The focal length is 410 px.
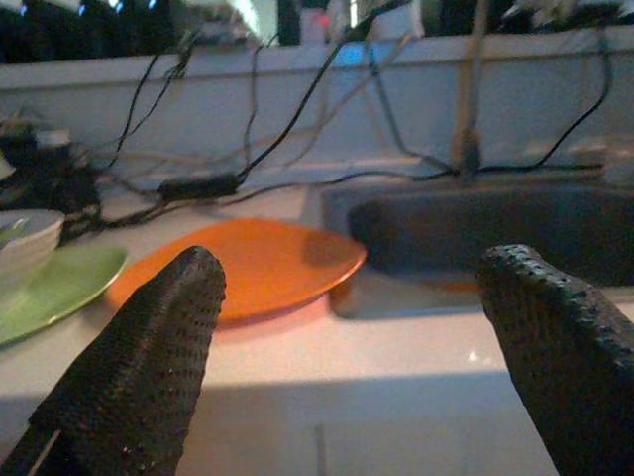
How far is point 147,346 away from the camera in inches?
2.56

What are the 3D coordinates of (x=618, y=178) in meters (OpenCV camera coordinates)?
(0.482, -0.097, 0.646)

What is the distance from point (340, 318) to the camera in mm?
330

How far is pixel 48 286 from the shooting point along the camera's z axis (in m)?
0.41

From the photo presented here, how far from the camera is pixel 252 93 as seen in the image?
696 millimetres

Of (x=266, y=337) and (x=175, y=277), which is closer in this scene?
(x=175, y=277)

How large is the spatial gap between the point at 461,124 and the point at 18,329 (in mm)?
691

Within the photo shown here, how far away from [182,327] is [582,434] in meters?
0.07

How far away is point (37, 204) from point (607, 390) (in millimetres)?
647

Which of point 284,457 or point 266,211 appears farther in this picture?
point 266,211

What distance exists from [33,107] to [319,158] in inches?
20.61

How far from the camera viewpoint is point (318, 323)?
324mm

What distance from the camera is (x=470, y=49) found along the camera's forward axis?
666 millimetres

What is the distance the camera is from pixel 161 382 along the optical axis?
0.07 meters

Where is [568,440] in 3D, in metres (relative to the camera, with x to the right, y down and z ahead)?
(0.043, 0.035, 0.069)

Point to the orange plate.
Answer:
[238,263]

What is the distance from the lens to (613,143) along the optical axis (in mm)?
642

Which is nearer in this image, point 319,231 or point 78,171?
point 319,231
